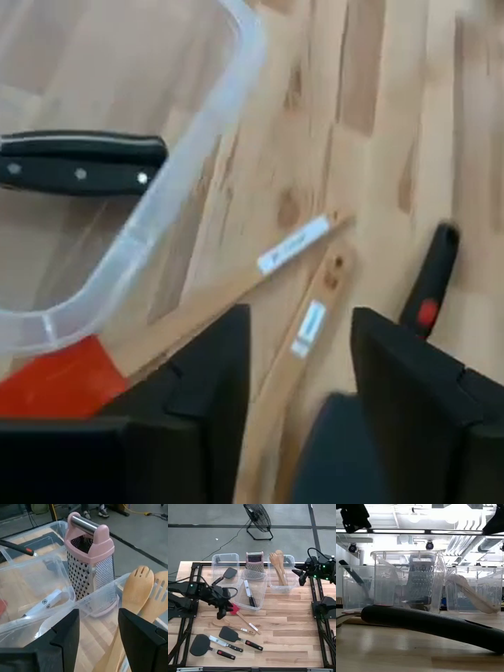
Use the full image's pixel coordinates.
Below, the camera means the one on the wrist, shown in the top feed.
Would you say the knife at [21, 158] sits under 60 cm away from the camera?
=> yes
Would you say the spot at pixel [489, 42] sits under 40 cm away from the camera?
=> no
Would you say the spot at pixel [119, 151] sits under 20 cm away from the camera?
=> no
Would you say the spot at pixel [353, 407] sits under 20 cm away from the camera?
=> no
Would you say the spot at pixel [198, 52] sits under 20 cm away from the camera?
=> no
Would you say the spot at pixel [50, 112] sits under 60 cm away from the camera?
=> yes
